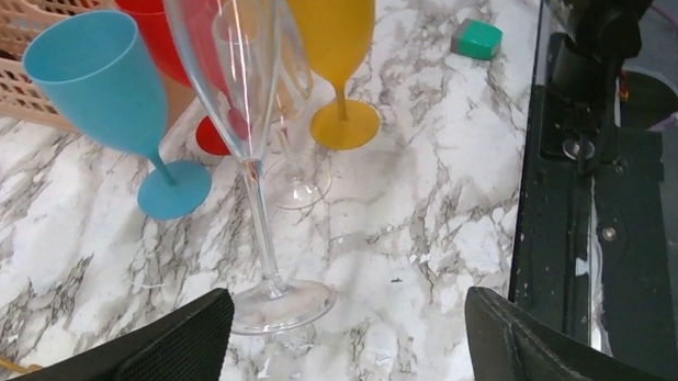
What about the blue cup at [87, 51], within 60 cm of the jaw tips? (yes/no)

Yes.

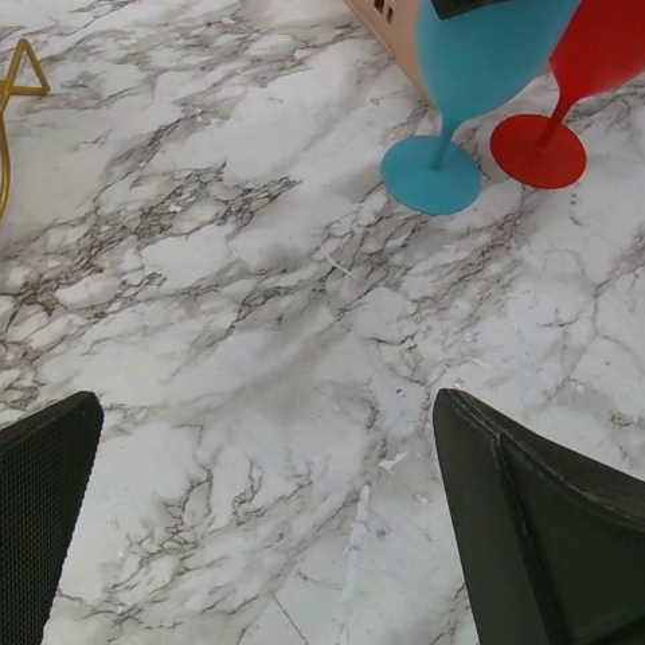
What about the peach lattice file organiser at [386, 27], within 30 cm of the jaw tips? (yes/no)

No.

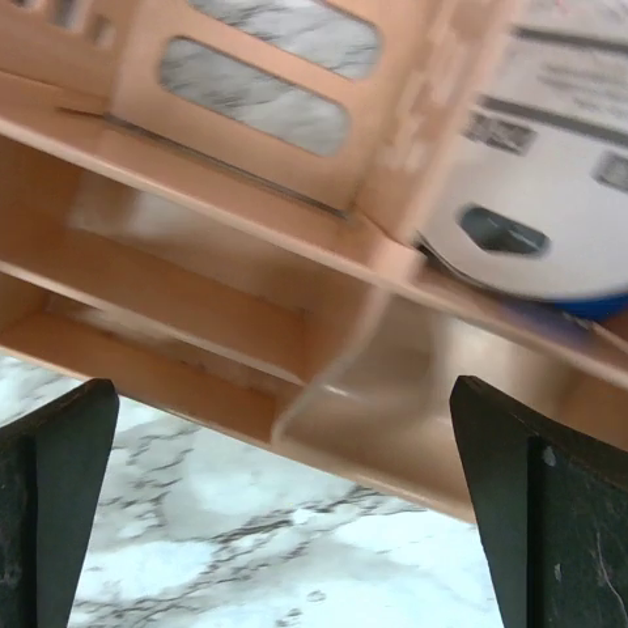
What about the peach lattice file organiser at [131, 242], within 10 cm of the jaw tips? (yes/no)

Yes.

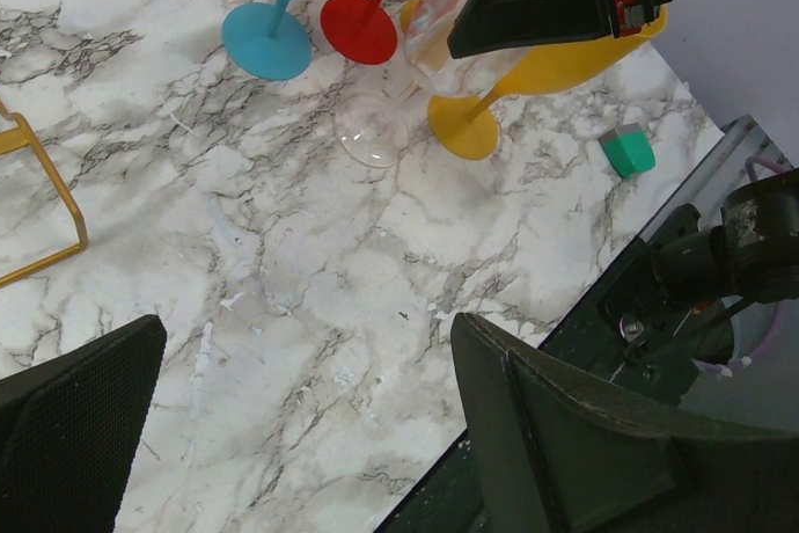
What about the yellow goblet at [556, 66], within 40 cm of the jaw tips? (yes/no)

Yes.

